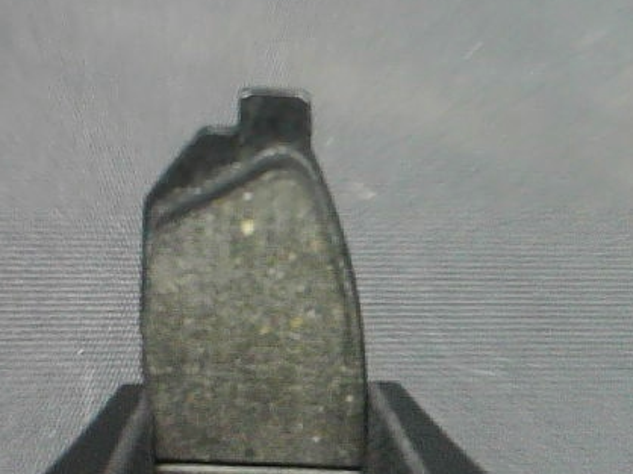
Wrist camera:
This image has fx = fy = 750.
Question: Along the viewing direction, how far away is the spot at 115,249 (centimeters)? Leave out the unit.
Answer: 27.5

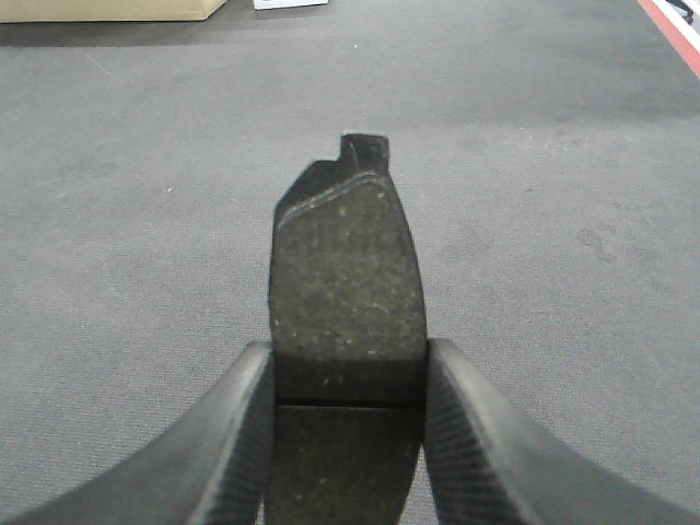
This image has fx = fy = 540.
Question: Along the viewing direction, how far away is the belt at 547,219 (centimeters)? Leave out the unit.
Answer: 49.6

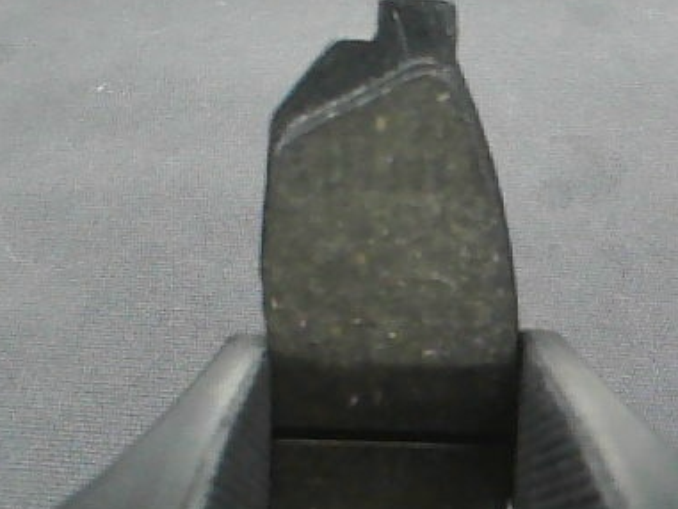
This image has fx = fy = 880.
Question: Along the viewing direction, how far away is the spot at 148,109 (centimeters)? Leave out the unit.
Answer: 56.2

